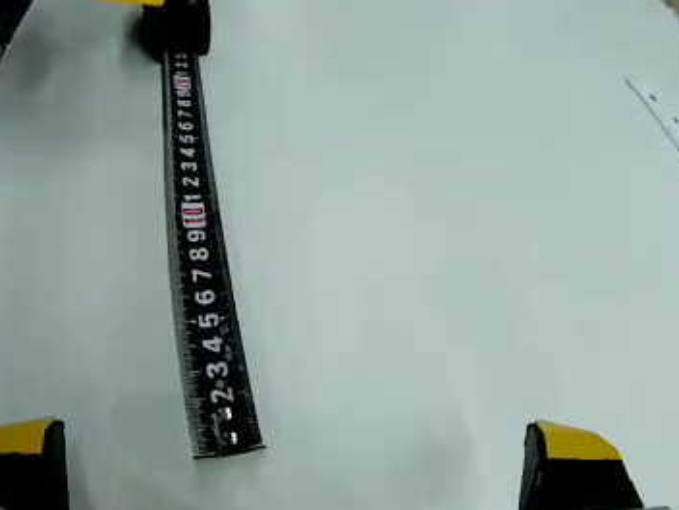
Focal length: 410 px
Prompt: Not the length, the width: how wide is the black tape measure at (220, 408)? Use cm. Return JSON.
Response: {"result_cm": 2.3}

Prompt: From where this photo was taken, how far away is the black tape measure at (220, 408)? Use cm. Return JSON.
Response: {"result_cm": 13.2}

